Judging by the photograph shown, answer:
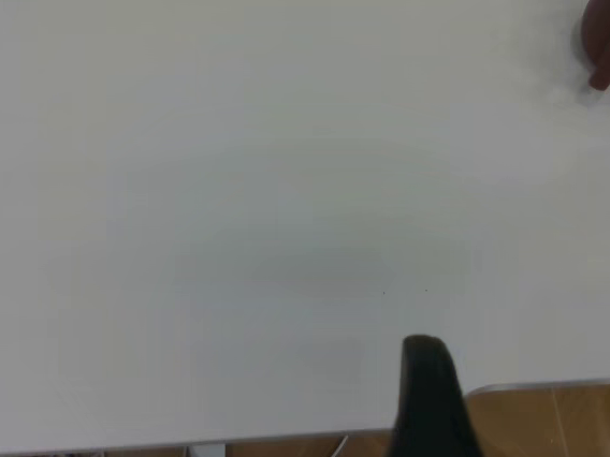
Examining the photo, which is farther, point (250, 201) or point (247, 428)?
point (250, 201)

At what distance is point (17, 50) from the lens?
592 millimetres

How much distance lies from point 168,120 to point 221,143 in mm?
51

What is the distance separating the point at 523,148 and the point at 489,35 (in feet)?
0.382

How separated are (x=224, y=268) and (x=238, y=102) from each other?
152 millimetres

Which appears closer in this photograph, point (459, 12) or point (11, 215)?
point (11, 215)

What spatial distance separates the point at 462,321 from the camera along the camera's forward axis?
1.549ft

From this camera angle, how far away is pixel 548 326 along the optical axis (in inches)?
18.43

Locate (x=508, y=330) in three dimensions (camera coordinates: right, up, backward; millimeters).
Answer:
(145, -73, -468)

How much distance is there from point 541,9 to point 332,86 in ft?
0.669

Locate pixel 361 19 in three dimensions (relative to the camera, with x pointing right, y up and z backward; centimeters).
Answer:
(5.1, 18.8, -59.2)

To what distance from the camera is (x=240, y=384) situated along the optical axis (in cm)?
45.9

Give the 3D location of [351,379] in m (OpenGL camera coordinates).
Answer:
(0.033, -0.105, -0.458)

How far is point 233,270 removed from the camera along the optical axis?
0.495 metres

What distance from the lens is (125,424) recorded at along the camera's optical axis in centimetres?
45.1

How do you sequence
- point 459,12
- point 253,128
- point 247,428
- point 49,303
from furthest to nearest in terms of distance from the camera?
1. point 459,12
2. point 253,128
3. point 49,303
4. point 247,428

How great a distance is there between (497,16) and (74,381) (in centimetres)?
46.1

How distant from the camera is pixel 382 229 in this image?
505 millimetres

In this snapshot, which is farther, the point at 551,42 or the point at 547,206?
the point at 551,42

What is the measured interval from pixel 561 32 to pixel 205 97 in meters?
0.315

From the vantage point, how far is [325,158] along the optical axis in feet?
1.751

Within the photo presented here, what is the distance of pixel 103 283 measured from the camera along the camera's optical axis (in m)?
0.495

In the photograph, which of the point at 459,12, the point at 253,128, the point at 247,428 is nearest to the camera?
the point at 247,428
